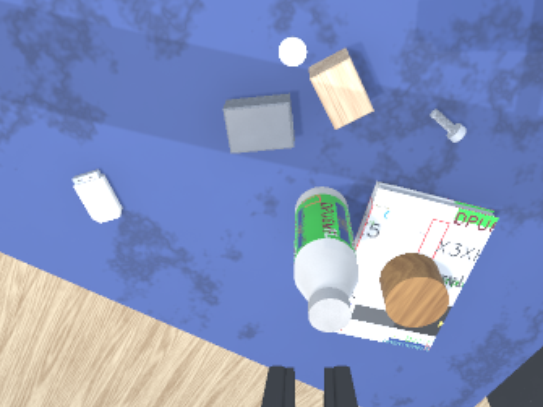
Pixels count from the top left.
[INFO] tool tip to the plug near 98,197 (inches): 15.1
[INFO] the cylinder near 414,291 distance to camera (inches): 18.7
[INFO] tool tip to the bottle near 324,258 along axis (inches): 8.6
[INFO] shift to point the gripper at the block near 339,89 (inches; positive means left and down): [-0.9, -0.6]
